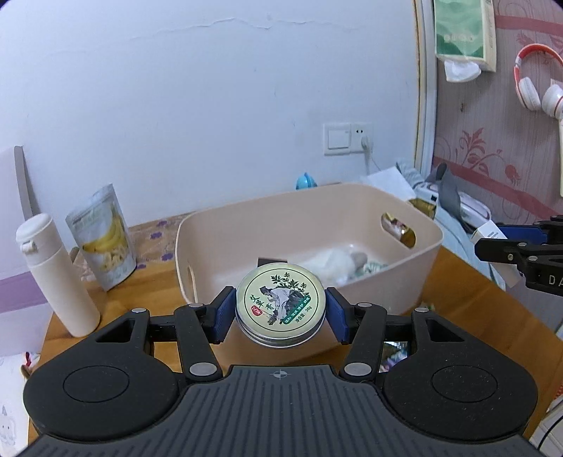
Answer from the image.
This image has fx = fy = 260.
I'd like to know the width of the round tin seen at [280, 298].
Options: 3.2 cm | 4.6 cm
4.6 cm
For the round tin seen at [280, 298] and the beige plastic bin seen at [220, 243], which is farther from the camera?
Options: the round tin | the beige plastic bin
the beige plastic bin
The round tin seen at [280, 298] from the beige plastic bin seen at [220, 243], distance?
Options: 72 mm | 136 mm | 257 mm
257 mm
